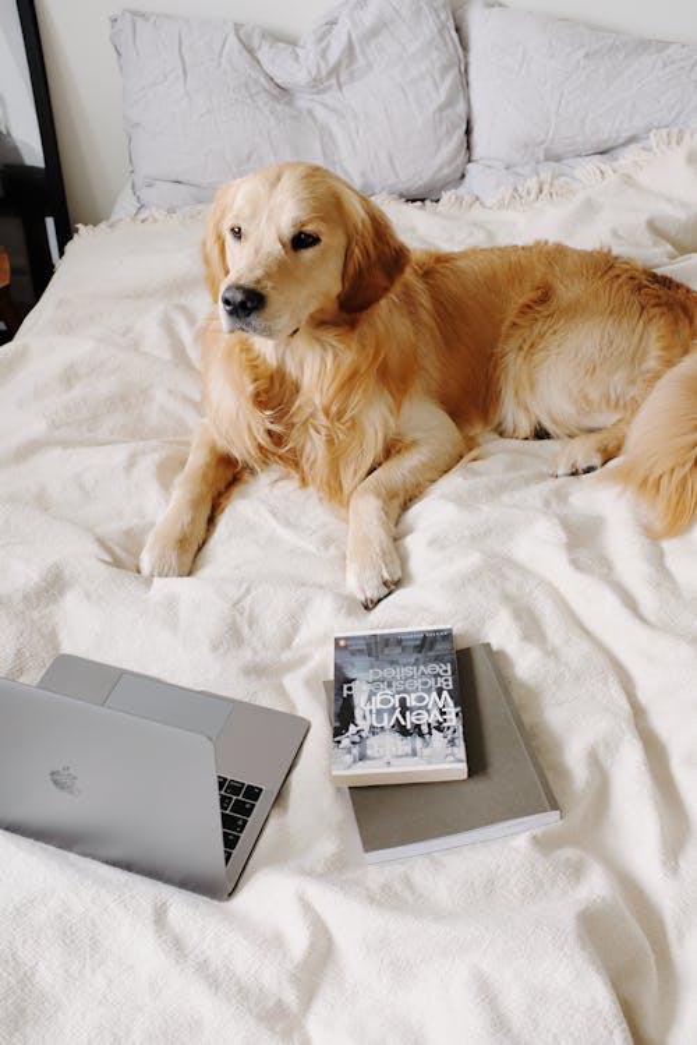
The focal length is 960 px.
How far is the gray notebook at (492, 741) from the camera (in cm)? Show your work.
Endpoints: (350, 805), (526, 732)
Real size ~ 21.4 cm
Size in the image = sqrt((526 - 350)**2 + (805 - 732)**2) = 191 px
Depth = focal length * real size / size in the image = 960 * 21.4 / 191 = 107.6 cm
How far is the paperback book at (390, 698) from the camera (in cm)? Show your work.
Endpoints: (398, 630), (398, 784)
Real size ~ 19.1 cm
Size in the image = 784 - 630 = 154 px
Depth = focal length * real size / size in the image = 960 * 19.1 / 154 = 119.1 cm
